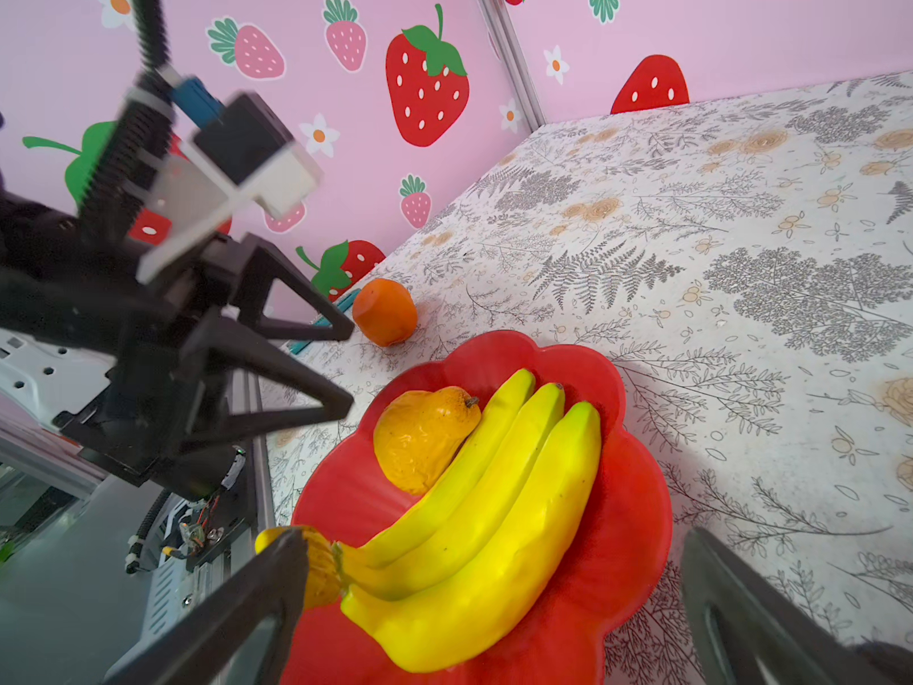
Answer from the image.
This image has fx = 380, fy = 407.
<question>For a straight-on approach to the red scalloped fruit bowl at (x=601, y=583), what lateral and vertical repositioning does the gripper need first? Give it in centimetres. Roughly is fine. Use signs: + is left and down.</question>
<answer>-5, 9</answer>
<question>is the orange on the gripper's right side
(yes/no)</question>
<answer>No.</answer>
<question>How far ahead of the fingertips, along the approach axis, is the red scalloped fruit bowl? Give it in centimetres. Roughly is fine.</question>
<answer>5</answer>
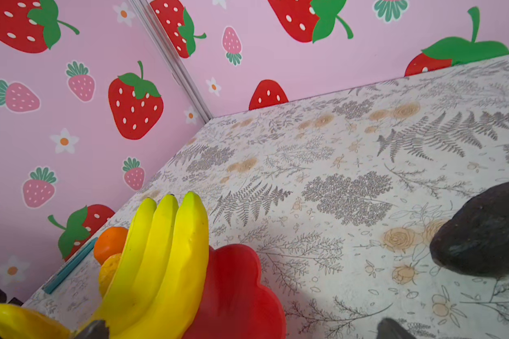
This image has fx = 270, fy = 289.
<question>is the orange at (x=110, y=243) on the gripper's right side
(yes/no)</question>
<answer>No.</answer>
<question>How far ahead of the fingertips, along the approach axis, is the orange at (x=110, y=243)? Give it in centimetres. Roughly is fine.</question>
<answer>32</answer>
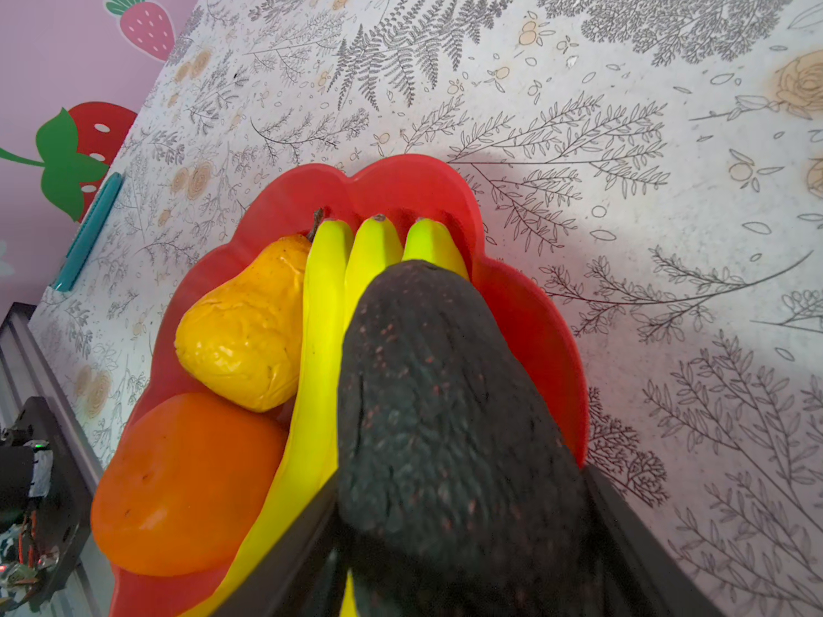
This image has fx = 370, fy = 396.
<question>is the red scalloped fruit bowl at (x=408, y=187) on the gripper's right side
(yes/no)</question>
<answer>No.</answer>
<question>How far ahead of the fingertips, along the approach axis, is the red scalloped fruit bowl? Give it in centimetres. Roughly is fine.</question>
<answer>11</answer>
